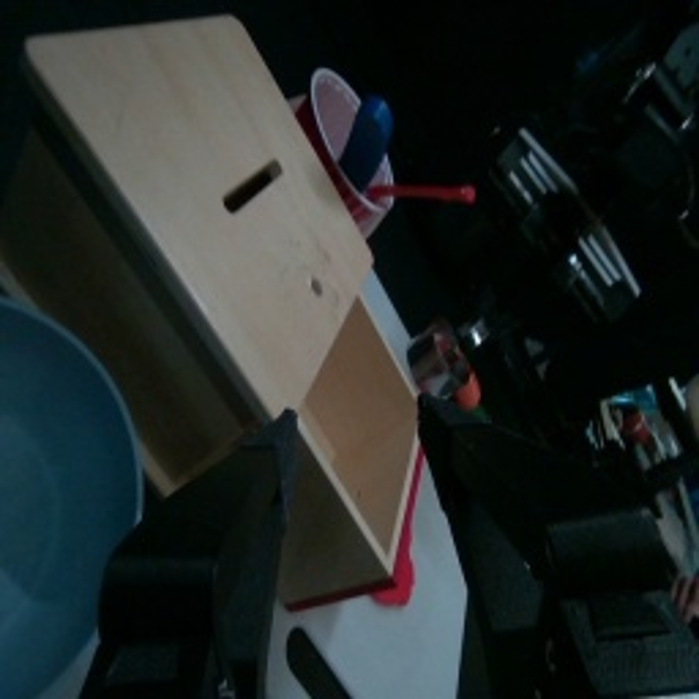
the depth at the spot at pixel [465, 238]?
59.2 centimetres
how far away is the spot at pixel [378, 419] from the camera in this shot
34.0 centimetres
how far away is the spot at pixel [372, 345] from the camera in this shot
32.2 centimetres
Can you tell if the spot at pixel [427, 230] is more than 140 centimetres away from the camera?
no
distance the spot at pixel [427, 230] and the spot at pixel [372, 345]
32.9 centimetres
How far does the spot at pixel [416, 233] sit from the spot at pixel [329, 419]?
33.6 centimetres
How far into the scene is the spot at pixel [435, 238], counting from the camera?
60.8 centimetres
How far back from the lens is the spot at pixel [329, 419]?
34.7 centimetres
